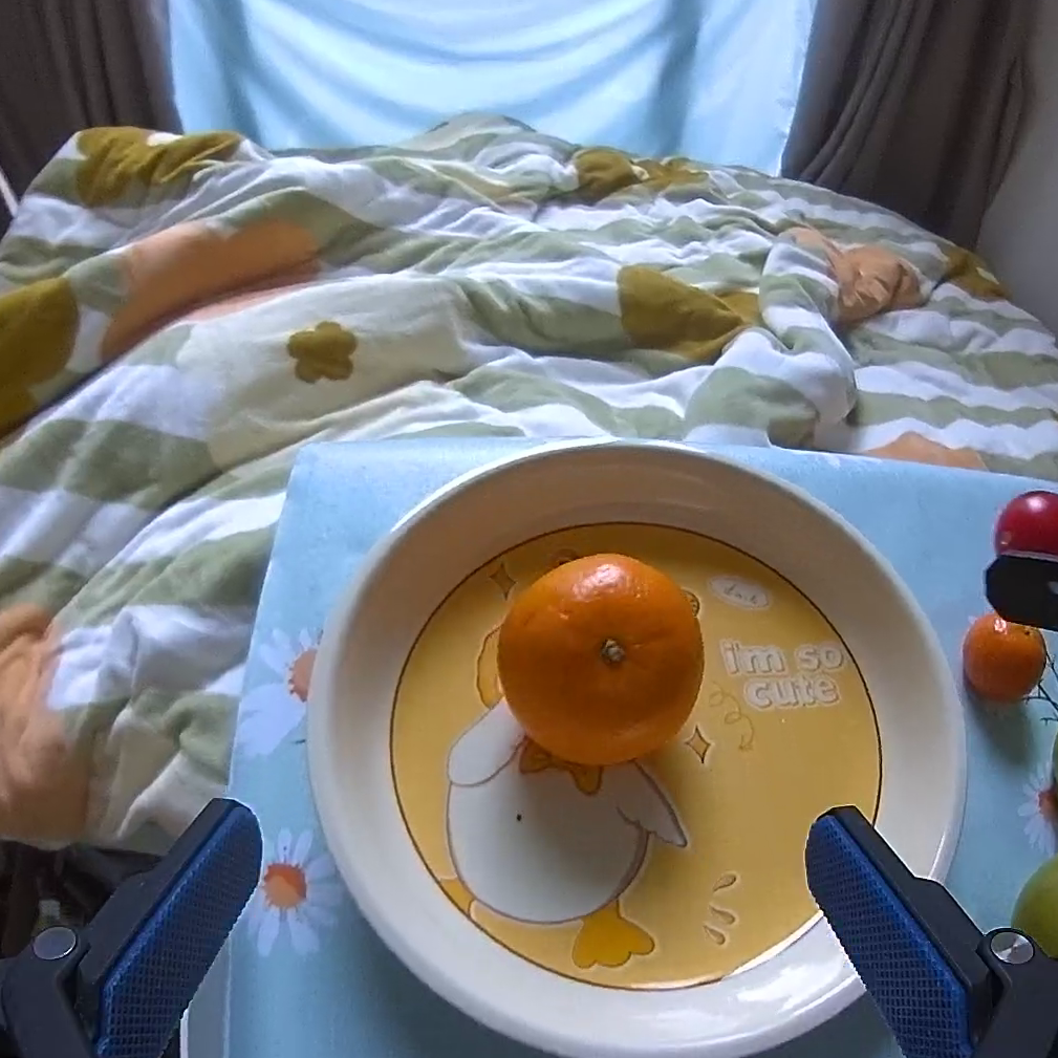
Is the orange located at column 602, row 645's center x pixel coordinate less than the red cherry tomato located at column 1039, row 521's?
yes
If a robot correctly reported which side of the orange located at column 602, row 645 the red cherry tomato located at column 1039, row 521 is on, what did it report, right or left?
right
